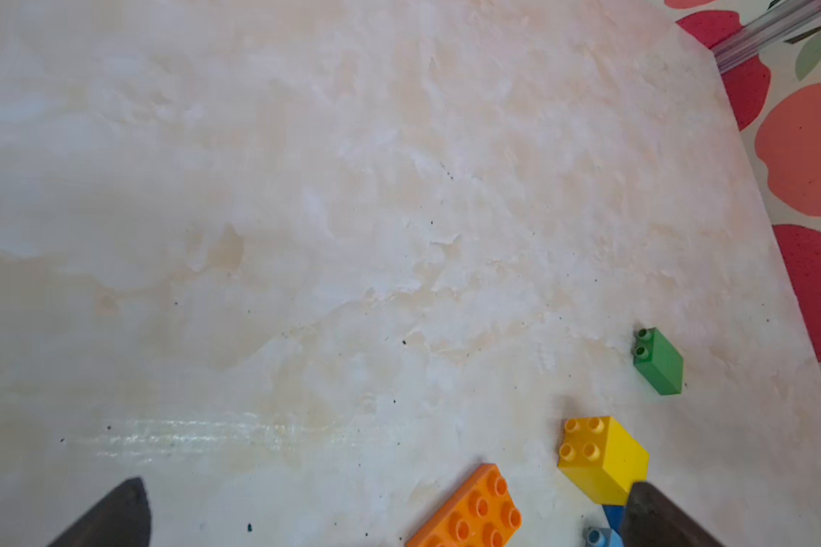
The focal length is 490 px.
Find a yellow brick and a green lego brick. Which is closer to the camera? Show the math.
Yellow brick: pixel (601, 455), depth ≈ 28.0 cm
Green lego brick: pixel (659, 364), depth ≈ 37.1 cm
Compare the depths: 28.0 < 37.1
Closer: yellow brick
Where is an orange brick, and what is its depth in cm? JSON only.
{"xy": [475, 524], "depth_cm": 24.0}
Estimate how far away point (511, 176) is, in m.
0.37
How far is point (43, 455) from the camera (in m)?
0.17
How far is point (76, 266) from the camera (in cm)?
18.8
